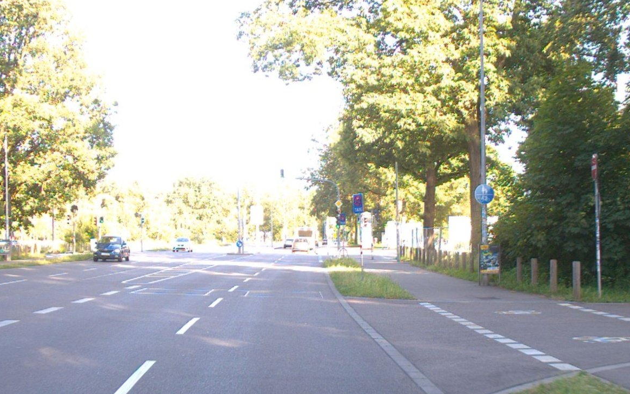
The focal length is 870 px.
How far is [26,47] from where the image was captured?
56.4m

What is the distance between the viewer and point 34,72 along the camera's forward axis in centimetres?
5330

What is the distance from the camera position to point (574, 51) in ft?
82.9

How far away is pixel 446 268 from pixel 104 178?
2834cm

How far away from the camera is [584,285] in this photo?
2295 cm

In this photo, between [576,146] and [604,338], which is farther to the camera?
[576,146]

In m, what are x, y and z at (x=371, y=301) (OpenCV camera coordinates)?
(1.44, 2.53, 22.29)

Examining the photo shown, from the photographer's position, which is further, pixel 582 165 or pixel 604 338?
pixel 582 165

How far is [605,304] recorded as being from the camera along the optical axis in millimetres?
19574

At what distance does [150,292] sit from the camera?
78.2 ft

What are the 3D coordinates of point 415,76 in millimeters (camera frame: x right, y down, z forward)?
(4804, -5497, 42530)

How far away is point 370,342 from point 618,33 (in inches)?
500

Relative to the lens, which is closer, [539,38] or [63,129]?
[539,38]

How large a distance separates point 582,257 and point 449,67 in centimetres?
2358

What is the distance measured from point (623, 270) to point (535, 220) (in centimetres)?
261

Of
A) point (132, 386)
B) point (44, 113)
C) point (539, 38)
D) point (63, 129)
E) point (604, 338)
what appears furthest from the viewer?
point (63, 129)

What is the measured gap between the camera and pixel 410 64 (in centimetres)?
4178

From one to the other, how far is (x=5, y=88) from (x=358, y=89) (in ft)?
91.6

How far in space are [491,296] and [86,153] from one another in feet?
128

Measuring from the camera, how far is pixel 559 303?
19.9m

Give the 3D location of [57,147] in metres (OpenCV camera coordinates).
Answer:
(-17.50, -3.22, 58.63)

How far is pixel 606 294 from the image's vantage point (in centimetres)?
2043

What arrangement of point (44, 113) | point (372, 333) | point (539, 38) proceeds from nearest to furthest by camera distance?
point (372, 333) → point (539, 38) → point (44, 113)
